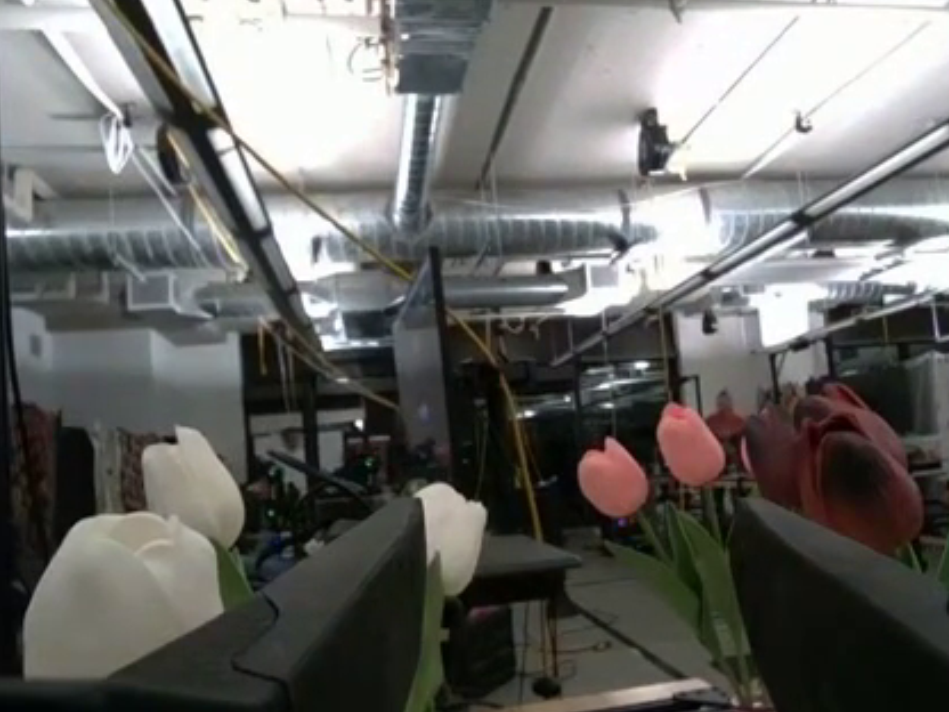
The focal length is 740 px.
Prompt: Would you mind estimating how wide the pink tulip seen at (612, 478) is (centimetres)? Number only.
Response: 4.5

